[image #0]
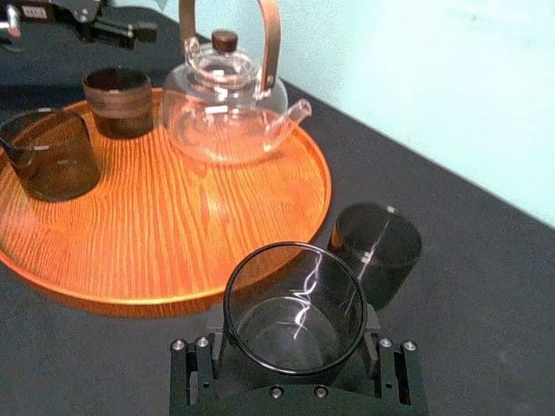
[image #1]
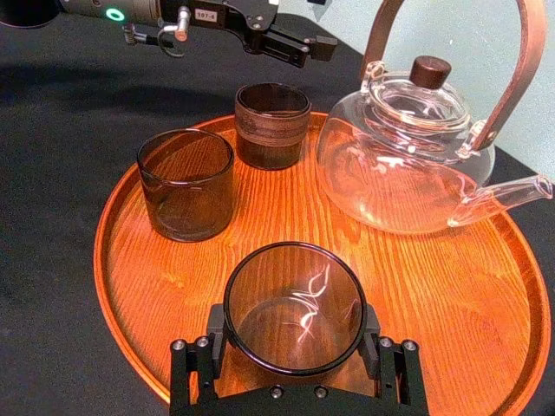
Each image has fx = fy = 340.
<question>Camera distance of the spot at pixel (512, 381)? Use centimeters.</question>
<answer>The camera is 20.2 centimetres from the spot at pixel (512, 381).</answer>
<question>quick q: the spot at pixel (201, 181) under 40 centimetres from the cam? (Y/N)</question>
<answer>Y</answer>
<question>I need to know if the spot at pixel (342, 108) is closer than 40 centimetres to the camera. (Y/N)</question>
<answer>Y</answer>
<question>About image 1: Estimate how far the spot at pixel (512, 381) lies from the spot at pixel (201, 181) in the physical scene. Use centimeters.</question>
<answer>I'd say 22.6 centimetres.</answer>
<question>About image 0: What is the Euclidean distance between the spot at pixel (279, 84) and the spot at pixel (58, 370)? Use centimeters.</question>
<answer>Roughly 31.1 centimetres in a straight line.</answer>
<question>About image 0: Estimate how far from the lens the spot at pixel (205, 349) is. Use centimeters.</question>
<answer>About 15.0 centimetres from the camera.</answer>
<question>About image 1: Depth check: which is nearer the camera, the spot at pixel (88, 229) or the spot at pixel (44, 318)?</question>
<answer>The spot at pixel (44, 318) is closest.</answer>
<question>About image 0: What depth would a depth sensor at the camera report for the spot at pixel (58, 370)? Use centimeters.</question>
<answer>It's 21.0 centimetres away.</answer>
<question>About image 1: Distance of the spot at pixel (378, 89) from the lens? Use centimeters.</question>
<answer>That's 26.9 centimetres.</answer>
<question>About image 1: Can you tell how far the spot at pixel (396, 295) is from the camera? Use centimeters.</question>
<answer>Maybe 24.1 centimetres.</answer>
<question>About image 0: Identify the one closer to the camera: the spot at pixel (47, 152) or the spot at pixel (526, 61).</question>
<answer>The spot at pixel (47, 152).</answer>
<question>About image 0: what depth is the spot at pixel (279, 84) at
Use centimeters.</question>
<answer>About 36.0 centimetres.</answer>
